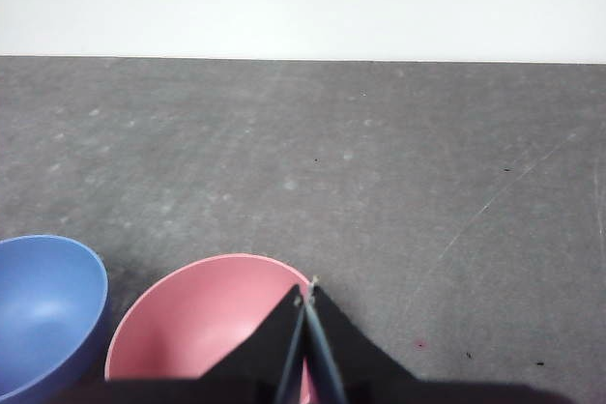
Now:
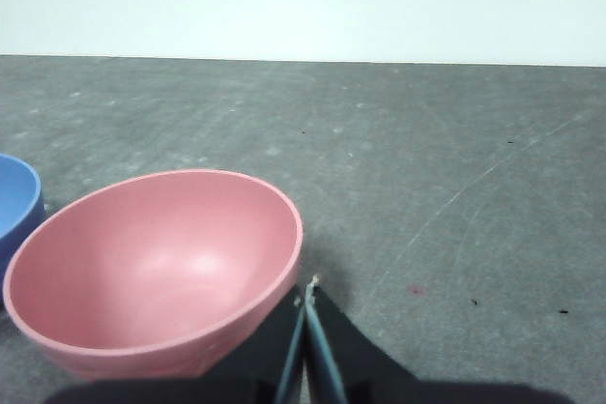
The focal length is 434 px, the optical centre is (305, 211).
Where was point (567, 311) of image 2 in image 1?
[543, 363]
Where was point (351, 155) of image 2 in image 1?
[361, 188]
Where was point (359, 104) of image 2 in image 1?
[366, 121]
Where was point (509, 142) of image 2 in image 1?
[506, 170]
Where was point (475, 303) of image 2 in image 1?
[469, 356]
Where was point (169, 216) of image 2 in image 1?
[214, 290]
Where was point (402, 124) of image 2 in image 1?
[407, 147]
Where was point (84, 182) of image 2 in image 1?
[125, 227]
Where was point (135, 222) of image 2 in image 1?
[188, 299]
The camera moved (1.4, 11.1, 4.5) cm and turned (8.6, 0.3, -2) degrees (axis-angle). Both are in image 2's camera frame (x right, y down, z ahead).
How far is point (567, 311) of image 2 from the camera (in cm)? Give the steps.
Match in image 1: (543, 363)
Lens distortion: small
Without the rotation = (543, 363) rotated by (-8.6, -0.3, 2) degrees = (549, 449)
Parallax in y = 449 - 311 = 138 px
Pixels from centre = 449 - 211 = 238 px
Depth = (focal length * move down - pixels from centre * move ahead) / parallax = (434 * 11.1 - 238 * 4.5) / 138 = (4817.4 - 1071) / 138 = 3746.4 / 138 = 27.1 cm
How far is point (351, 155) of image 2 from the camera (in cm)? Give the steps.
Match in image 1: (361, 188)
Lens distortion: small
Without the rotation = (361, 188) rotated by (-8.6, -0.3, 2) degrees = (359, 255)
Parallax in y = 255 - 155 = 100 px
Pixels from centre = 255 - 211 = 44 px
Depth = (focal length * move down - pixels from centre * move ahead) / parallax = (434 * 11.1 - 44 * 4.5) / 100 = (4817.4 - 198) / 100 = 4619.4 / 100 = 46.2 cm
